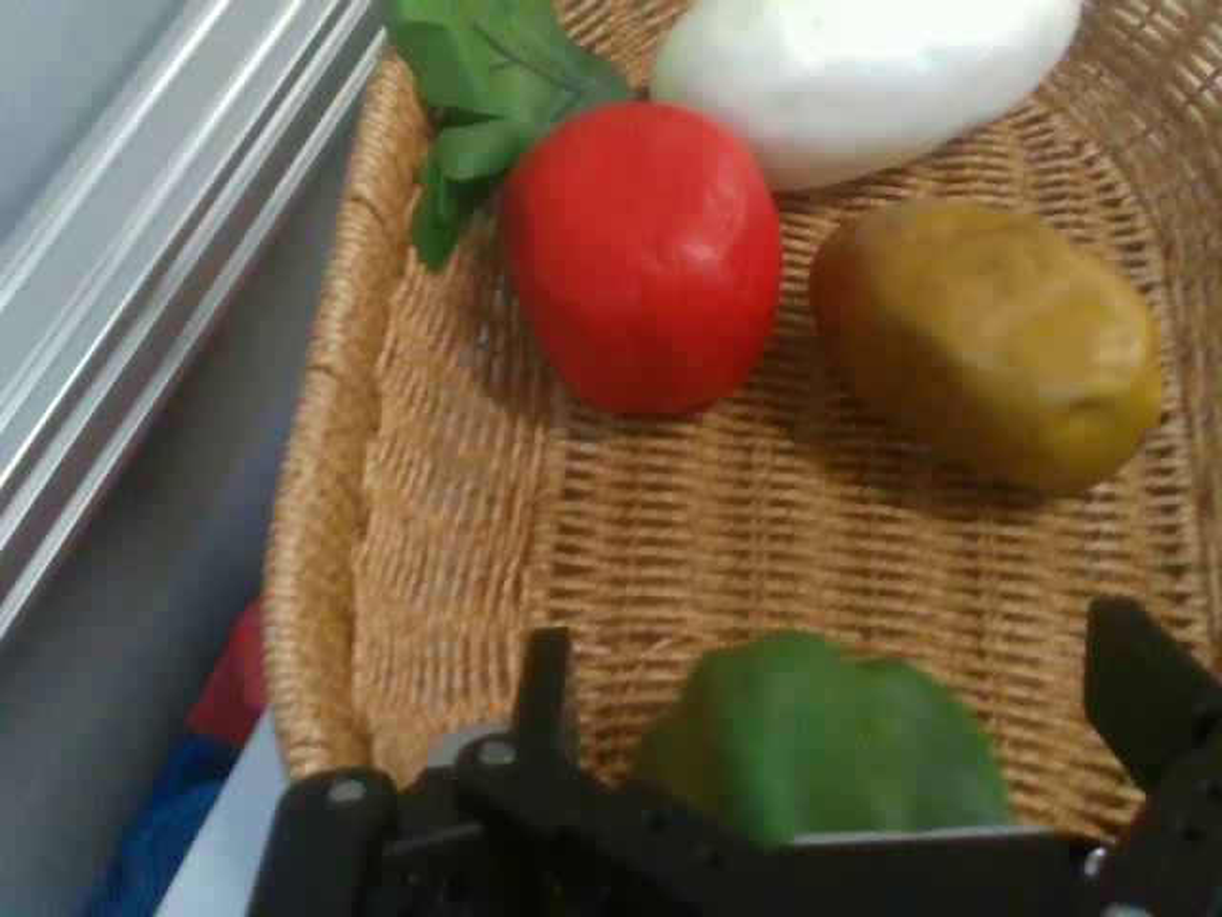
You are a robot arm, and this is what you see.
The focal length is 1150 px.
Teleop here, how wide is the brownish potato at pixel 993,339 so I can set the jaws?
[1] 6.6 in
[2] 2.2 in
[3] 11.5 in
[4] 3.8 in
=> [2] 2.2 in
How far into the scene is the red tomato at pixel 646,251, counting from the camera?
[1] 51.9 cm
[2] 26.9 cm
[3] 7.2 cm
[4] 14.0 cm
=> [2] 26.9 cm
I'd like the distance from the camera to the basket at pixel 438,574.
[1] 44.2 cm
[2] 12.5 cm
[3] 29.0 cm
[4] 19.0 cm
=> [3] 29.0 cm
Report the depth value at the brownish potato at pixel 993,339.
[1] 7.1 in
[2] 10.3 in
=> [2] 10.3 in
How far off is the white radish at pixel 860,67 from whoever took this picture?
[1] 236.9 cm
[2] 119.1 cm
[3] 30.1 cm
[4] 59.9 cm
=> [3] 30.1 cm
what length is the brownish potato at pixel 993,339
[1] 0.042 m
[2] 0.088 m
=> [2] 0.088 m
